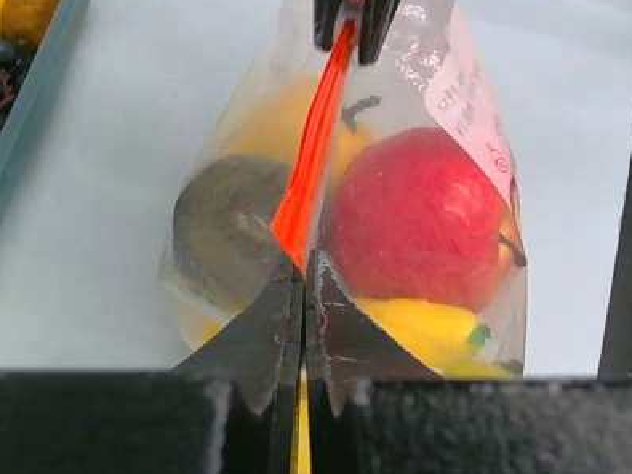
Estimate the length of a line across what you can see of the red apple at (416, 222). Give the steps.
Actual size ≈ 6.3 cm
Endpoints: (408, 297), (428, 127)
Size in pixels = √((428 - 408)² + (297 - 127)²) = 171 px
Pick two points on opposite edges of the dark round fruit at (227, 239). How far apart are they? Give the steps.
Actual size ≈ 6.2 cm
Endpoints: (222, 307), (234, 155)
Size in pixels = √((234 - 222)² + (307 - 155)²) = 152 px
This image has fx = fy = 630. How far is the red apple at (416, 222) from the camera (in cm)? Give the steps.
Depth = focal length · actual size / size in pixels = 630 · 6.3 / 171 = 23.2 cm
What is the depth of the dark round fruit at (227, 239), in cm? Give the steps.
Depth = focal length · actual size / size in pixels = 630 · 6.2 / 152 = 25.7 cm
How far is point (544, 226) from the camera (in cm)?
41.2
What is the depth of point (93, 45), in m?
0.459
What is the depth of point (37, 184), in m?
0.411
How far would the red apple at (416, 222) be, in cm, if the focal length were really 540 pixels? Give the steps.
Depth = focal length · actual size / size in pixels = 540 · 6.3 / 171 = 19.9 cm
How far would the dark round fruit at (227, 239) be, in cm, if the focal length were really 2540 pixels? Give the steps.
Depth = focal length · actual size / size in pixels = 2540 · 6.2 / 152 = 103.6 cm
